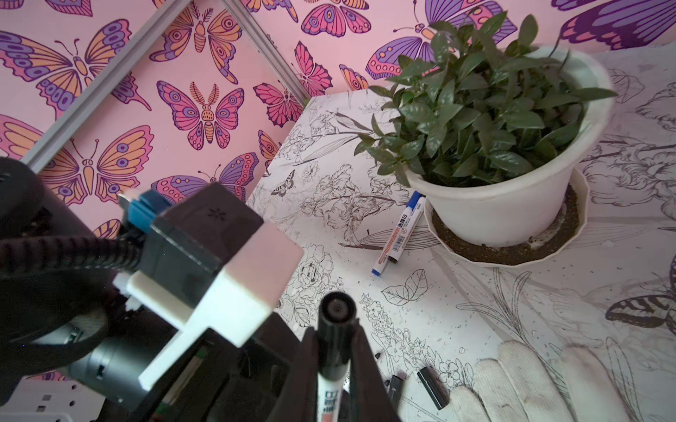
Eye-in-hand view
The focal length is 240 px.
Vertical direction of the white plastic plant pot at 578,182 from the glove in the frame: up
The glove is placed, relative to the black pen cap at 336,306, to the right in this shot.
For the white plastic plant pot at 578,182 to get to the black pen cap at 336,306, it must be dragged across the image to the left.
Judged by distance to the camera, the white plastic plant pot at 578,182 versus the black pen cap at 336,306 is farther.
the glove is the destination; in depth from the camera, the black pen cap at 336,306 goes farther
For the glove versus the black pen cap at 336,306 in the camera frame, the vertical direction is down.
